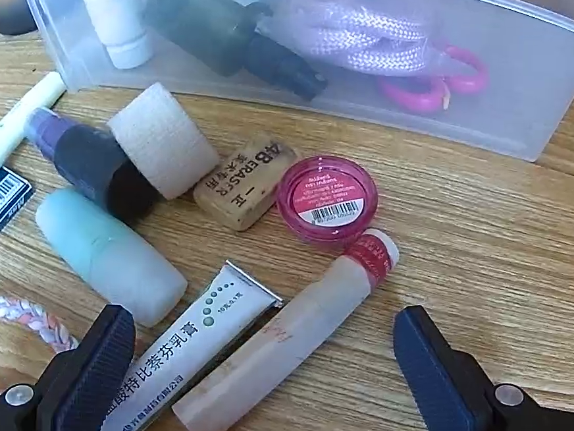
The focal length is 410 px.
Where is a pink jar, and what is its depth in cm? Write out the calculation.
Location: (326, 197)
Edges: (283, 176), (370, 224)
Apparent span = sqrt((370 - 283)^2 + (224 - 176)^2) = 99 px
True span: about 3.5 cm
Distance from the camera = focal length * true span / apparent span = 410 * 3.5 / 99 = 14.5 cm
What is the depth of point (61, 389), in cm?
7.1
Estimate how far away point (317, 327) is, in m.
0.111
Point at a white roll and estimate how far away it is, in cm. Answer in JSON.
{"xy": [165, 147], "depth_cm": 13.1}
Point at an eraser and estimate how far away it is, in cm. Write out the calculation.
Location: (247, 184)
Edges: (212, 218), (284, 145)
Apparent span = sqrt((284 - 212)^2 + (218 - 145)^2) = 103 px
True span: about 4.0 cm
Distance from the camera = focal length * true span / apparent span = 410 * 4.0 / 103 = 15.9 cm
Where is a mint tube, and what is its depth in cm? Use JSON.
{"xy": [109, 256], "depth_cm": 12.8}
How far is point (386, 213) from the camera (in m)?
0.147
